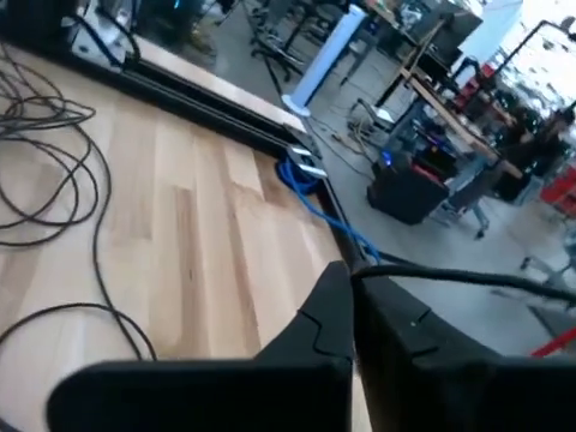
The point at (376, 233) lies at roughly 2.46 meters from the camera.
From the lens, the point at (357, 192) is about 2.74 meters away.
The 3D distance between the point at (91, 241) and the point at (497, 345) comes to 2.60 meters.
